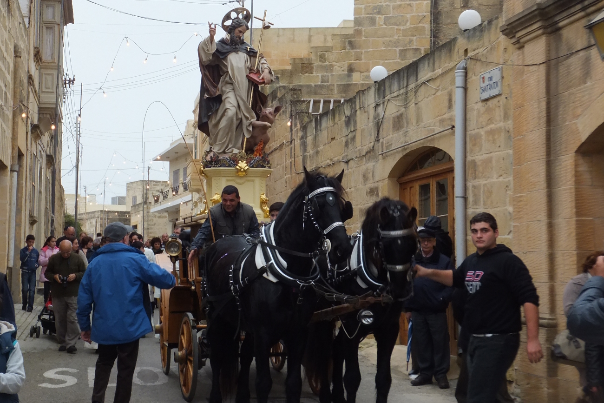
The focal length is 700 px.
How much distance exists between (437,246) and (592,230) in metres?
1.99

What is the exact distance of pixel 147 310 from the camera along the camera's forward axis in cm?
584

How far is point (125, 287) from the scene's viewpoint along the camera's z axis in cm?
554

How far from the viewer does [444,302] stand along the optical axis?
7.70 meters

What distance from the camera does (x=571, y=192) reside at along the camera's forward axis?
6.45m

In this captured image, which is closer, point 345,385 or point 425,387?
point 345,385

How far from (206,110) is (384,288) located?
6761 millimetres

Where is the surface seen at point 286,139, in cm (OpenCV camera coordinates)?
(-32, -132, 1487)

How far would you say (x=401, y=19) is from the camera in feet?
49.0

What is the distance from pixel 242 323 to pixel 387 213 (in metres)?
1.65

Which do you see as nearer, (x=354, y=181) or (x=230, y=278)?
(x=230, y=278)

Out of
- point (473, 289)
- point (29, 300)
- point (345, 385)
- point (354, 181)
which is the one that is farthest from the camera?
point (29, 300)

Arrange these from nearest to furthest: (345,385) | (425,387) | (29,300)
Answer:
(345,385)
(425,387)
(29,300)

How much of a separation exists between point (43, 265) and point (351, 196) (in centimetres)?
597

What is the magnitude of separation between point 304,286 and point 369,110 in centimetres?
589

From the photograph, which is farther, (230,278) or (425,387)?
(425,387)

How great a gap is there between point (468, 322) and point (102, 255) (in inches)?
115

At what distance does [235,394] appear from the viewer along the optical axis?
272 inches

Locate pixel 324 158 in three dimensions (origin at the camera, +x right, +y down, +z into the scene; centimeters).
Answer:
(41, -78, 1255)

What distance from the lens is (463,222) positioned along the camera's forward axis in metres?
7.99

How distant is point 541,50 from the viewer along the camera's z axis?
22.4 ft

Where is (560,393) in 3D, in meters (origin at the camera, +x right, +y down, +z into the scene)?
(2.43, 1.81, 6.56)

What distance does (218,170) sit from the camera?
11.3 metres
